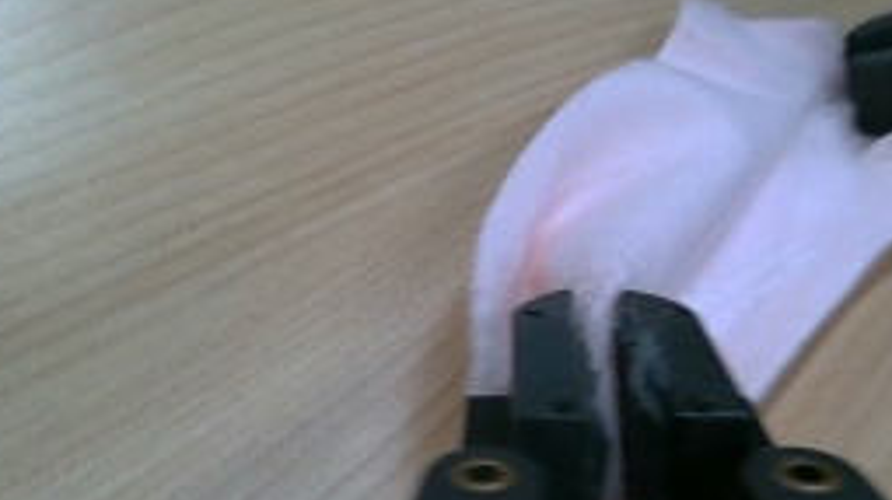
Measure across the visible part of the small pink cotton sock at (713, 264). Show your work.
Physical size: about 6.9 cm
Edges: (560, 110), (796, 349)
Apparent size = sqrt((796 - 560)^2 + (349 - 110)^2) = 336 px
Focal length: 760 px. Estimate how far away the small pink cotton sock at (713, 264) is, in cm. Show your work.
Distance = focal length * physical size / apparent size = 760 * 6.9 / 336 = 15.6 cm
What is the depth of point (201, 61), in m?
0.151
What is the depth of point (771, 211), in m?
0.179
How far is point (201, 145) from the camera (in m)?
0.139
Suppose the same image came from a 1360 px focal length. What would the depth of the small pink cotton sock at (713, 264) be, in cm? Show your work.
Distance = focal length * physical size / apparent size = 1360 * 6.9 / 336 = 27.9 cm
